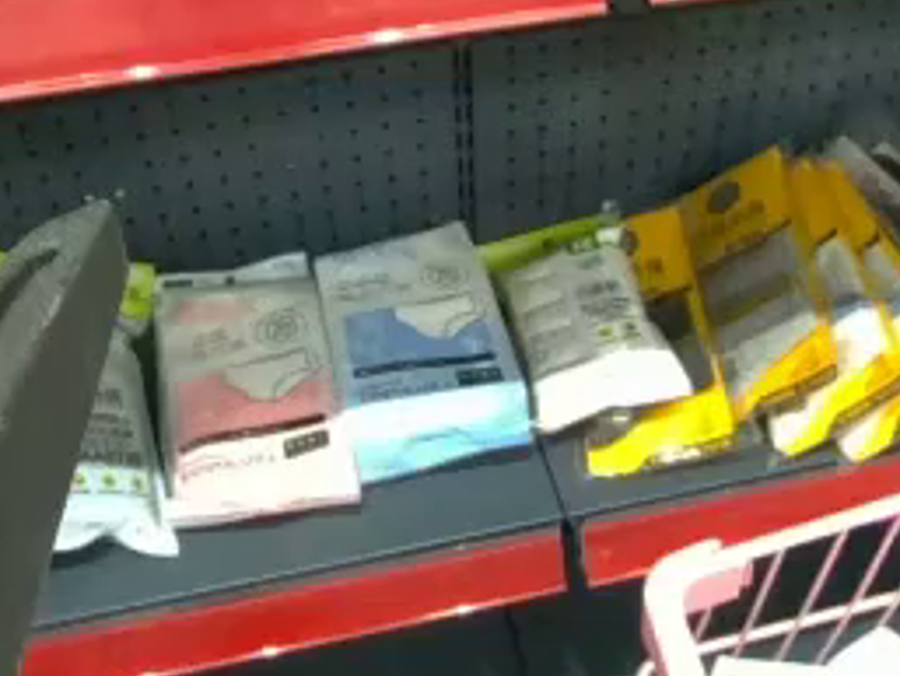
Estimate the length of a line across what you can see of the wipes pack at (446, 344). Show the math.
Real span ~ 11.6 cm
Opposite edges: (337, 373), (507, 329)
Apparent span = sqrt((507 - 337)**2 + (373 - 329)**2) = 176 px
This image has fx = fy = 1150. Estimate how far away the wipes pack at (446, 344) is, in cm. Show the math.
Depth = focal length * real span / apparent span = 1150 * 11.6 / 176 = 75.8 cm
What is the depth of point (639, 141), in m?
0.871
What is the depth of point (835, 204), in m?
0.843
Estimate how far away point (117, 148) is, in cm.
80.4
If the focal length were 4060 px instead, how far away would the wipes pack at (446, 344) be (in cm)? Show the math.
Depth = focal length * real span / apparent span = 4060 * 11.6 / 176 = 267.6 cm
